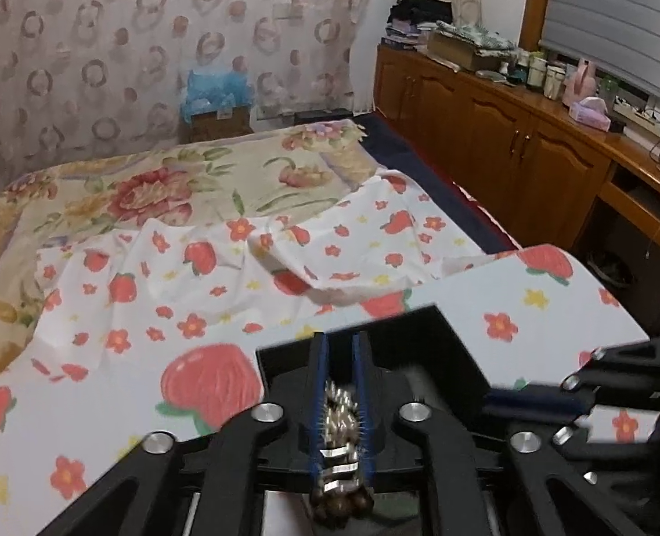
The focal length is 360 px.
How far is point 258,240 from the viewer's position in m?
0.68

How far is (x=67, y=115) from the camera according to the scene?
136.2 centimetres

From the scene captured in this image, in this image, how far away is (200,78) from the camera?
1.60m

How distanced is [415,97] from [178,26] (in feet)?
4.34

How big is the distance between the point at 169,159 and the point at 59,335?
745 millimetres

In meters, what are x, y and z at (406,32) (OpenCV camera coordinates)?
(0.425, -1.339, 1.679)

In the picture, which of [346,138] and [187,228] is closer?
[187,228]

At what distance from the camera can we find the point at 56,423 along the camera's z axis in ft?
0.66

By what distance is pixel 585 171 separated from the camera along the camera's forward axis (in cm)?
99.9

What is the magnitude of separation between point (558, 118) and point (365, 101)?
1.32m

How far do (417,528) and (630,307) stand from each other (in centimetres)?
164.8

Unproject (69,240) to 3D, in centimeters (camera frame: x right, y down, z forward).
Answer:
(-68.0, -6.4, 74.8)

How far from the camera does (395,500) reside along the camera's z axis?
18.8 centimetres

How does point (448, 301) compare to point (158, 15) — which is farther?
point (158, 15)

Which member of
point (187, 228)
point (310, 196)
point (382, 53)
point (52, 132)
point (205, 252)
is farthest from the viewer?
point (382, 53)

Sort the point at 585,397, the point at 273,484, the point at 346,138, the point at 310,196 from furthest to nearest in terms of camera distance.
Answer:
the point at 346,138 → the point at 310,196 → the point at 585,397 → the point at 273,484

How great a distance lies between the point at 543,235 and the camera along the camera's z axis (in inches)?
49.76

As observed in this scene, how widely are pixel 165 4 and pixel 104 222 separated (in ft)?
4.09

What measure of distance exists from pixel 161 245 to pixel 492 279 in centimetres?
67.0

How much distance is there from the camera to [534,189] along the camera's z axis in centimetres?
124.1

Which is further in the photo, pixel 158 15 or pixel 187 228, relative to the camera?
pixel 158 15

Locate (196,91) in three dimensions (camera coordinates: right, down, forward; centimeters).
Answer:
(-70.7, -91.2, 161.4)

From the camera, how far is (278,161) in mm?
1093
